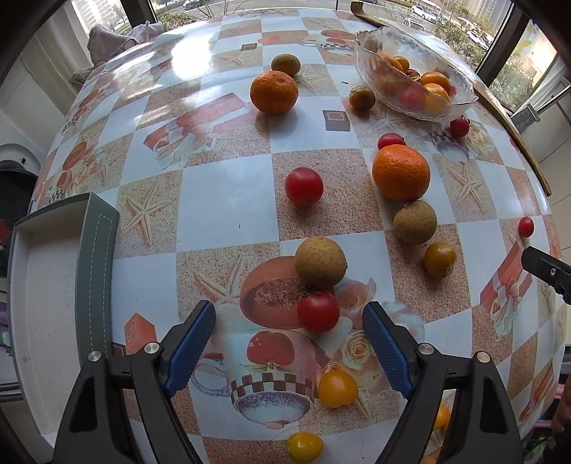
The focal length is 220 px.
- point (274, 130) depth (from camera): 14.9 cm
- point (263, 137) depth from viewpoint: 14.8 cm
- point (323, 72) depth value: 17.0 cm
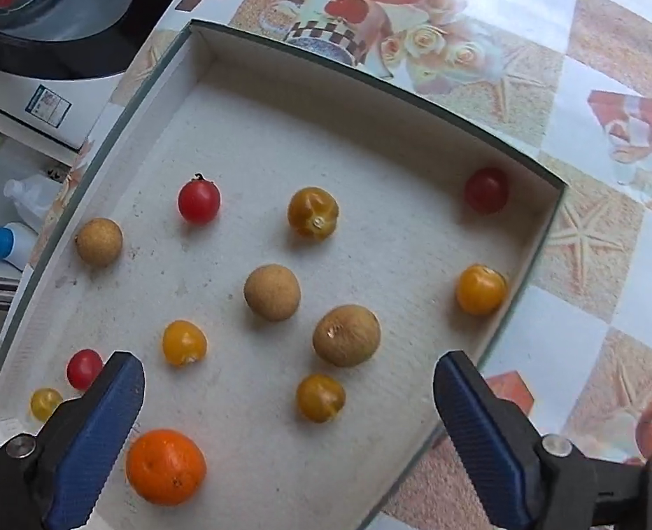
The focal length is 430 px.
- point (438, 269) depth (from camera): 19.0 cm
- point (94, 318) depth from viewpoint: 22.2 cm
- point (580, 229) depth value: 18.1 cm
